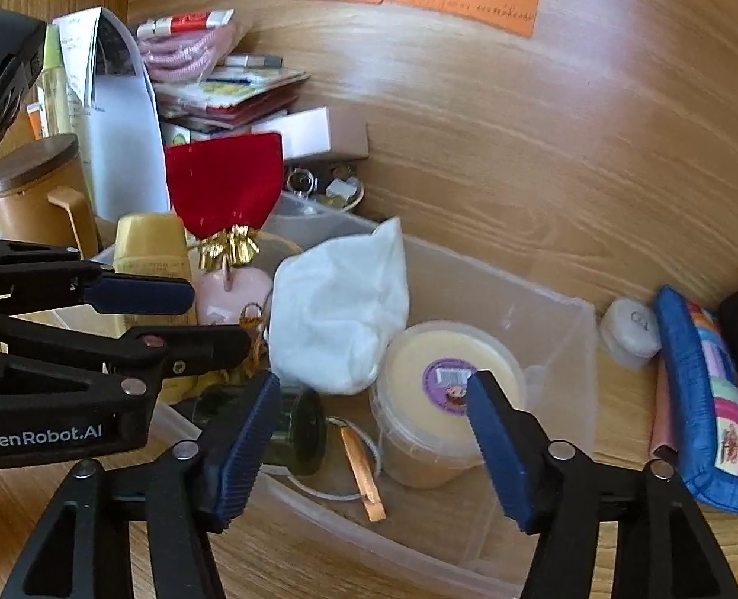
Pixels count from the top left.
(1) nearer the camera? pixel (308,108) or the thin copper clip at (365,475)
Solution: thin copper clip at (365,475)
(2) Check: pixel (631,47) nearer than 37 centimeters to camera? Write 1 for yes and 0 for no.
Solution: 1
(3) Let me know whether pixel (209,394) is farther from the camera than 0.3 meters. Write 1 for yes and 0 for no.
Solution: 0
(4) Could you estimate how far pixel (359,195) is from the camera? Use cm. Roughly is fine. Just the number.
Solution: 29
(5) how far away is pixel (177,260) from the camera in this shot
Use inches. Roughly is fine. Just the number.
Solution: 7
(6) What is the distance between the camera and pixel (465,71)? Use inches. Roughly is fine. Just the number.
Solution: 9
